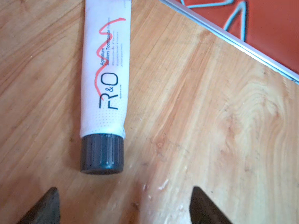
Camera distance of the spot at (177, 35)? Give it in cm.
~19.8 cm.
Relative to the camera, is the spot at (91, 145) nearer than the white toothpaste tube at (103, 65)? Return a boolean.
True
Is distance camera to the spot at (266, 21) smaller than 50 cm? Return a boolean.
True
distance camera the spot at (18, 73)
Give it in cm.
~12.4 cm.
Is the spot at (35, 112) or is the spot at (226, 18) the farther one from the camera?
The spot at (226, 18).
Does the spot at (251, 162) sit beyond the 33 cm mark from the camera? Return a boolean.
False
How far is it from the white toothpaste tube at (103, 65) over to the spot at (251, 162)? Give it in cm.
~15.0 cm.
